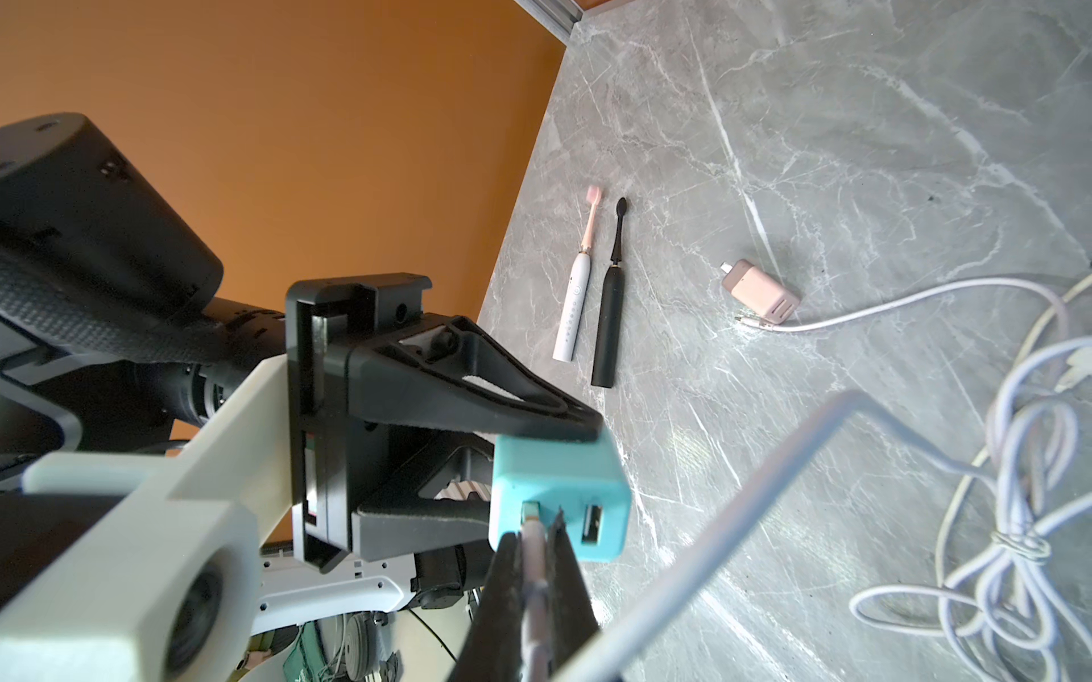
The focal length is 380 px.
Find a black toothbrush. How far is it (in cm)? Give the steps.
Pixel: (616, 278)
Edges: (602, 386), (624, 197)
Size in the image = sqrt((624 - 602)^2 + (386 - 197)^2) = 190 px
Actual size ≈ 21.6 cm
Depth = focal length * actual size / size in the image = 380 * 21.6 / 190 = 43.2 cm
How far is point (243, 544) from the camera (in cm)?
8.0
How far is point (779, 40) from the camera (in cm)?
36.1
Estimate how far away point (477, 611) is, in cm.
7.0
